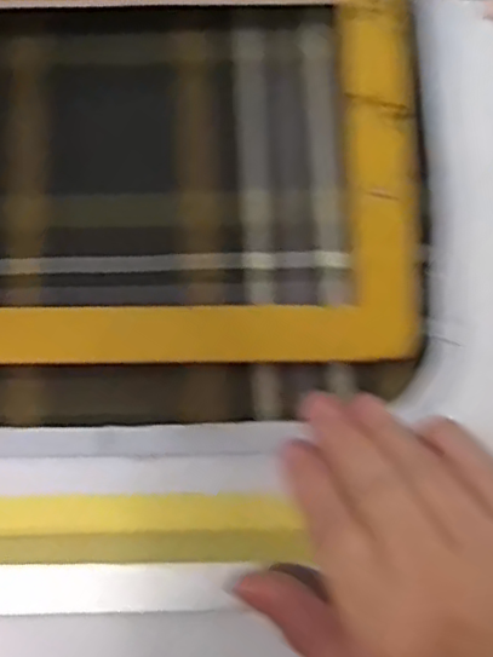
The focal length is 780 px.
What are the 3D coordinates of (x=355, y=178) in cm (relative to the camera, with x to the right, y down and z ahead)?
(4.0, -5.6, 29.4)

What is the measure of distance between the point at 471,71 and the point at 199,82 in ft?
0.357

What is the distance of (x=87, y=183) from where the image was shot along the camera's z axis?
0.999 ft

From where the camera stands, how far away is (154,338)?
0.277m

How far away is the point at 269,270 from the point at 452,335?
2.88 inches

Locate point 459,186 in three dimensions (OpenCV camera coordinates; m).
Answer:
(0.082, -0.055, 0.308)

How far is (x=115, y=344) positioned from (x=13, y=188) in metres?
0.079

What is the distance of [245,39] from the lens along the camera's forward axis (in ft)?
1.044

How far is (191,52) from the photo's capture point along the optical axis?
0.318 meters

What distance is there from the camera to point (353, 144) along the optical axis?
29.5 centimetres

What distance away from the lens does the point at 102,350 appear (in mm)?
276

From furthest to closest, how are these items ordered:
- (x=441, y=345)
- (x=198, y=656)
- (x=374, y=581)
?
(x=441, y=345) > (x=198, y=656) > (x=374, y=581)

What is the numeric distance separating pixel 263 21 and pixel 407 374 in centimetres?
15.4

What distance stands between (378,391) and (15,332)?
13.4 cm

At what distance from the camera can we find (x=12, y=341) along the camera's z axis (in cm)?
27.2

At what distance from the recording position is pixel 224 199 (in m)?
0.304

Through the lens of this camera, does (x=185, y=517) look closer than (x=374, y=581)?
No

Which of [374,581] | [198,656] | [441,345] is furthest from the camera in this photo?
[441,345]

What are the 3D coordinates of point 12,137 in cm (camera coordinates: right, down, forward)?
(-9.3, -7.5, 30.6)

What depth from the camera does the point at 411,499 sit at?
9.27 inches

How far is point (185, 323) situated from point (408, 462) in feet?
0.299

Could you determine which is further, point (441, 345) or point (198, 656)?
point (441, 345)

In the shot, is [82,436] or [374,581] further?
[82,436]
